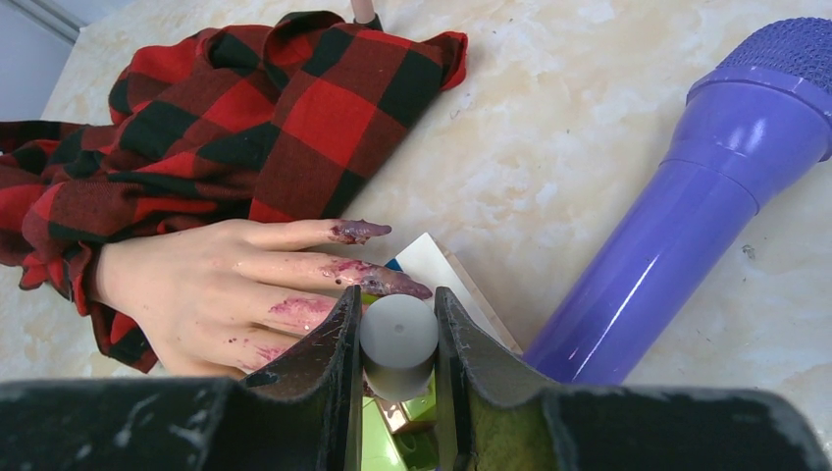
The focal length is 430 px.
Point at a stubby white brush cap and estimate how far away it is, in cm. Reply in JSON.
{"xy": [389, 324], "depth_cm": 10.8}
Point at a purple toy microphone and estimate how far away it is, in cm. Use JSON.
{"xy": [753, 136], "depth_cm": 13.6}
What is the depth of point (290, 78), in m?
0.25
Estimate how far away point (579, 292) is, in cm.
15.4
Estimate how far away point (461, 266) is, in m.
0.21
